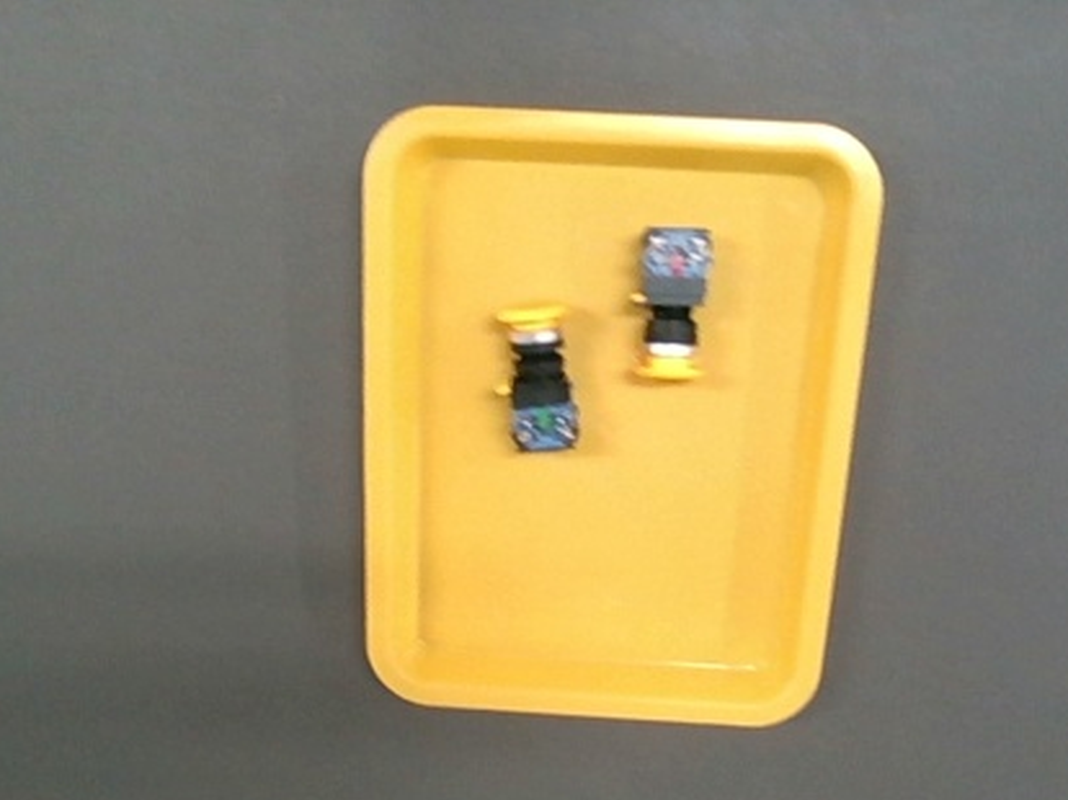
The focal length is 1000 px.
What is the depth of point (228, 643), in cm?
62.6
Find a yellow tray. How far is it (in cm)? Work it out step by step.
Position in the image: (641, 574)
Edge pixels: (597, 714), (626, 116)
Span in the image = sqrt((626 - 597)^2 + (714 - 116)^2) = 599 px
Real span ≈ 33.3 cm
Depth = focal length * real span / span in the image = 1000 * 33.3 / 599 = 55.6 cm
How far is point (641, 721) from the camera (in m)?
0.623
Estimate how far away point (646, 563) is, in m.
0.593
